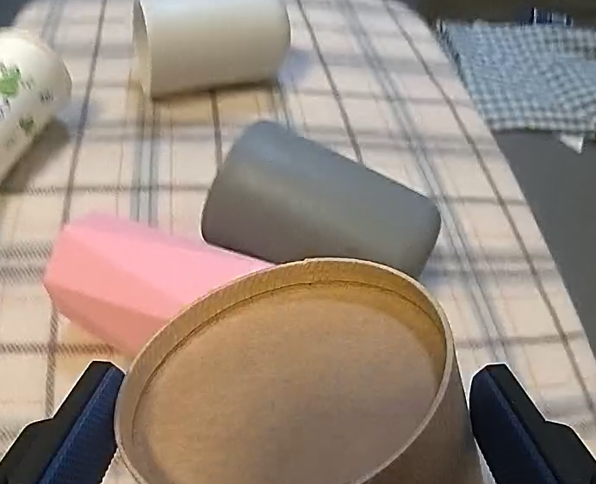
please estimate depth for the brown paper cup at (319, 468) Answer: Roughly 9.5 centimetres.
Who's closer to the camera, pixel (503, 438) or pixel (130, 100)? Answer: Pixel (503, 438).
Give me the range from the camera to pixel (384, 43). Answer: Roughly 45.4 centimetres.
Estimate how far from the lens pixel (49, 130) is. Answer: Roughly 32.6 centimetres.
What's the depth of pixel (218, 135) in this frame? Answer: Roughly 34.7 centimetres.
